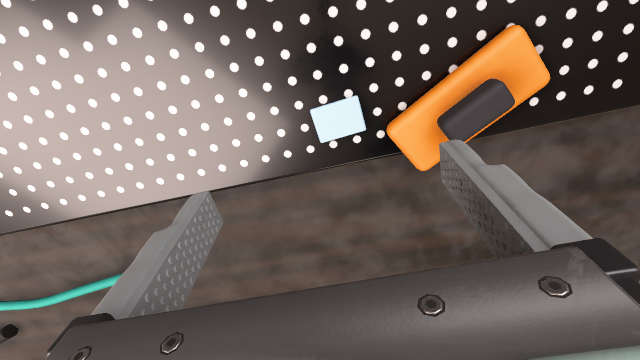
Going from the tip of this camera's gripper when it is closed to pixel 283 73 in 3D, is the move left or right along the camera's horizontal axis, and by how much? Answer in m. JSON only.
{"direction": "left", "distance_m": 0.033}

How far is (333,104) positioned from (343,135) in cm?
3.1

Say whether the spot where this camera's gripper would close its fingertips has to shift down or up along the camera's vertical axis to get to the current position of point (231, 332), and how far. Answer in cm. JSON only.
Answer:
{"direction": "down", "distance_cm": 2.7}

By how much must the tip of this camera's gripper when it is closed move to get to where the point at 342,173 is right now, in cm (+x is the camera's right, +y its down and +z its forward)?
(2.2, -0.9, 17.7)

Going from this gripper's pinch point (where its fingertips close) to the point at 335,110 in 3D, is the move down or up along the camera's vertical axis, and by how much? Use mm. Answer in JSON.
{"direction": "up", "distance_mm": 65}

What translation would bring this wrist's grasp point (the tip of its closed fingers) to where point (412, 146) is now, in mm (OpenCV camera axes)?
(82, -33, 129)

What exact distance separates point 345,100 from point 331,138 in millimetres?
38

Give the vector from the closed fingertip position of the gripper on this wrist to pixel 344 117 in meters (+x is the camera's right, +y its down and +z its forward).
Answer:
(0.021, -0.059, 0.132)

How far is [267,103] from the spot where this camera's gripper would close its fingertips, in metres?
0.157

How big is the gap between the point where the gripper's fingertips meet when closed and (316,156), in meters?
0.157

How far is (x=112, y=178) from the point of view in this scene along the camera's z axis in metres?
0.322

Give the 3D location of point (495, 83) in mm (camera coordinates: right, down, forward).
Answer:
(132, -73, 236)

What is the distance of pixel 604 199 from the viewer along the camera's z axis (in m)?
0.340

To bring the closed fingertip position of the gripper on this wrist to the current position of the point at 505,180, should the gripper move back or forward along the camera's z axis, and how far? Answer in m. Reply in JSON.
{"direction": "back", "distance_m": 0.049}

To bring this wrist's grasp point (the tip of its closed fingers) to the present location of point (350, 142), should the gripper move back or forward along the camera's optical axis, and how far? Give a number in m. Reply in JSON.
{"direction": "forward", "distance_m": 0.147}

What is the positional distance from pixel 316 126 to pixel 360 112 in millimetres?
42

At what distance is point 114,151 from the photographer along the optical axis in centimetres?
30.8

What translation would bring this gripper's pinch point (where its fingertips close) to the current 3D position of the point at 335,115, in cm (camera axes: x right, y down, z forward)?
(1.2, -6.1, 13.1)

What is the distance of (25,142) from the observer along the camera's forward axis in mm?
305

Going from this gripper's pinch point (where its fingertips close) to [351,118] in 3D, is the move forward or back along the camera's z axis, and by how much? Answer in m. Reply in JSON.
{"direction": "forward", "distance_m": 0.132}
